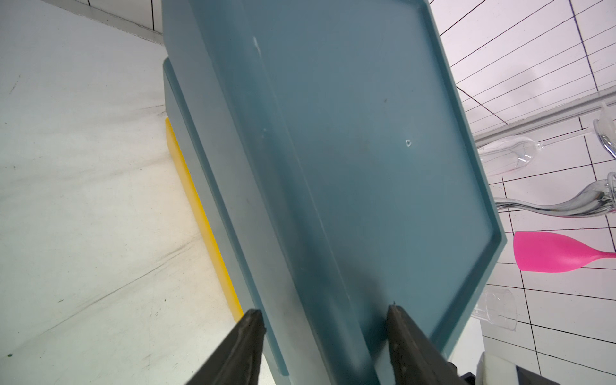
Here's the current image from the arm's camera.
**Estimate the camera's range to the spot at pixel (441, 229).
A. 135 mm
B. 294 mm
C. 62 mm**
A

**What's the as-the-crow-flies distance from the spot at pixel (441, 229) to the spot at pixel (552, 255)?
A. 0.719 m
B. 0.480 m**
B

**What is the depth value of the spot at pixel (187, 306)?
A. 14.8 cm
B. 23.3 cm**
B

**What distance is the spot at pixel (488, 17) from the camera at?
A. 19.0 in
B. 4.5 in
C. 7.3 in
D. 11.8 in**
D

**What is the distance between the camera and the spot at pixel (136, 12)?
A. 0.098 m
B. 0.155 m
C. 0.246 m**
C

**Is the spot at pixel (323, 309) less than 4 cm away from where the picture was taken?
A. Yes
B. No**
B

